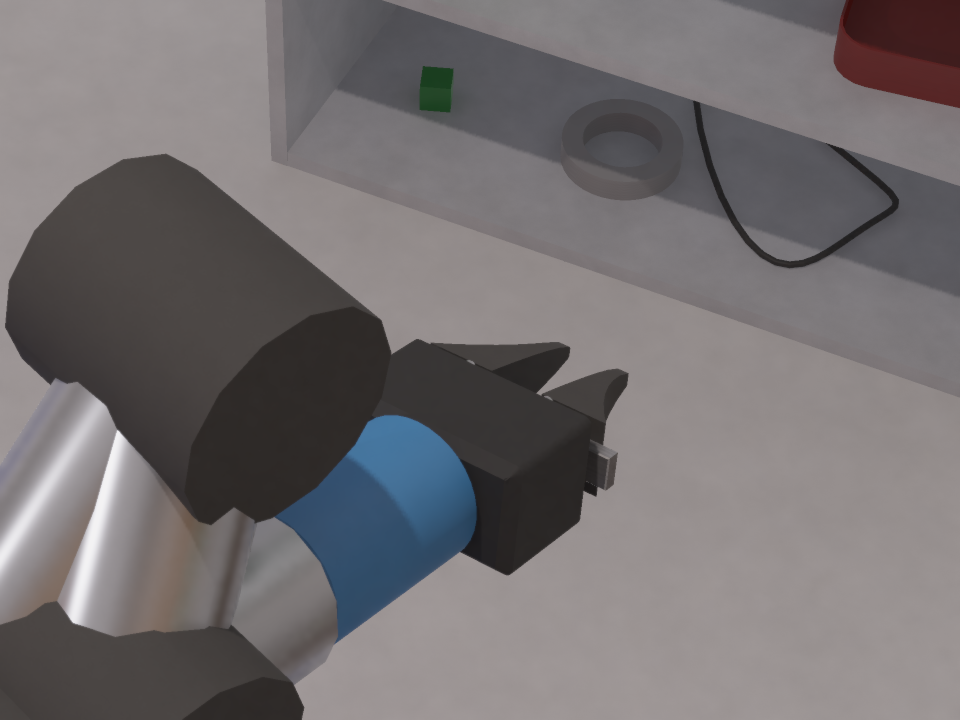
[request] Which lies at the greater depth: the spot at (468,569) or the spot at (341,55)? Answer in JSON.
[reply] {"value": "spot at (341,55)"}
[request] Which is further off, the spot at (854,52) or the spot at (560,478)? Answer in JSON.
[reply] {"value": "spot at (854,52)"}
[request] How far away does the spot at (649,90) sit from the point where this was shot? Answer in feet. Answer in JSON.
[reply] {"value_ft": 7.9}
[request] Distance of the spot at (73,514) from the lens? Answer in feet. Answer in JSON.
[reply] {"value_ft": 2.3}
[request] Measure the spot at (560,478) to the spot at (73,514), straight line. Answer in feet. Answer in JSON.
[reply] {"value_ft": 0.6}
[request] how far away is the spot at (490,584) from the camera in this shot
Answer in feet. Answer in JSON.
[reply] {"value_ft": 6.6}
